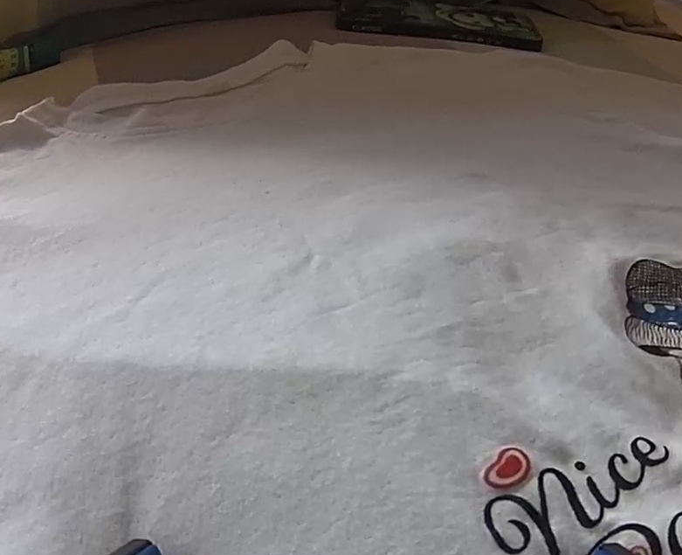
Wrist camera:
Q: I need to know which of the dark packet near (437,18) and pixel (305,230) is farther from the camera. Answer in a sentence.
A: As for the dark packet near (437,18) and pixel (305,230), the farther away is the dark packet near (437,18).
Q: Tell me if pixel (31,345) is beyond 0.26m from the camera. True or false?
A: False
Q: Could you check which is nearer to the camera, pixel (86,348) or pixel (318,6)? Answer in a sentence.
A: In the comparison between pixel (86,348) and pixel (318,6), the closer to the camera is pixel (86,348).
Q: What's the distance to pixel (5,523) from the camera position? A rough figure will do. Answer in a sentence.
A: Pixel (5,523) has a depth from the camera of 0.15m.
Q: Pixel (366,527) nearer to the lens than pixel (450,180)? True or false?
A: True
